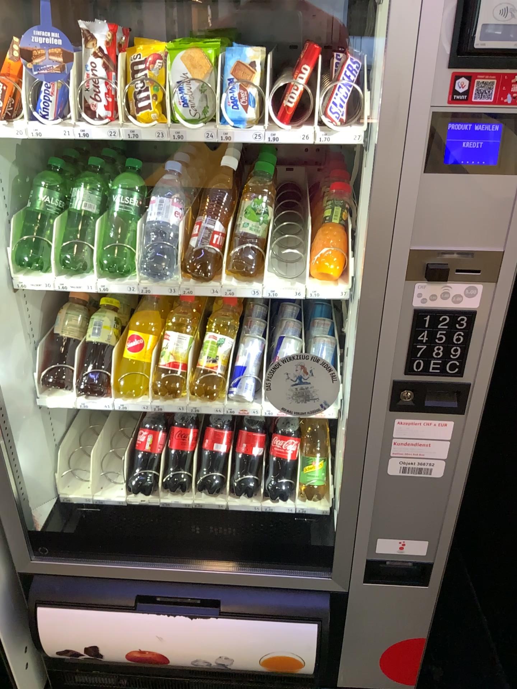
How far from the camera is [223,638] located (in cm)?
118

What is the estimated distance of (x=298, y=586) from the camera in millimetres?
1179

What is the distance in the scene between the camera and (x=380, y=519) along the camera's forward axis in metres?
1.10

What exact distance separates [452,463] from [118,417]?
79 centimetres

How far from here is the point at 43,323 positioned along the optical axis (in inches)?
48.0

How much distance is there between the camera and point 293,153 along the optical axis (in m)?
1.48

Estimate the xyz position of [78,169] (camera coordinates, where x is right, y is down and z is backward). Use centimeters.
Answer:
(-37, -34, -118)

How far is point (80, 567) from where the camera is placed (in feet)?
3.94

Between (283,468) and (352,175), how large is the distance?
0.69 metres

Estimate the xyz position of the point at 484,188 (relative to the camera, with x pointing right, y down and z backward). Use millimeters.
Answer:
(310, -203, -785)

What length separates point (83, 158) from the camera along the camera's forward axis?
1.23 m

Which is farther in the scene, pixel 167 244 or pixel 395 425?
pixel 167 244

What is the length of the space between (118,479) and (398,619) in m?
0.70

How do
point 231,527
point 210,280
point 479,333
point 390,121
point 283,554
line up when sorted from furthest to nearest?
point 231,527 > point 283,554 > point 210,280 > point 479,333 > point 390,121

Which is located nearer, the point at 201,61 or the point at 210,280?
the point at 201,61

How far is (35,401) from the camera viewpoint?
3.99ft

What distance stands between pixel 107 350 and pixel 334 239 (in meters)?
0.54

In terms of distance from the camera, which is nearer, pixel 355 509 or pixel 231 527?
pixel 355 509

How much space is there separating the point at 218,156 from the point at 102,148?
1.09 ft

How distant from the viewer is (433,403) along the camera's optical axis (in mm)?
961

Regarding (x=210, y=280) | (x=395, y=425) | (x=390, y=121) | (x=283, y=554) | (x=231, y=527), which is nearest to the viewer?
(x=390, y=121)

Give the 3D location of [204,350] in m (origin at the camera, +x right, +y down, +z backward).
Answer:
(-0.11, 0.03, -1.20)

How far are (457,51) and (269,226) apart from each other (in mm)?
472
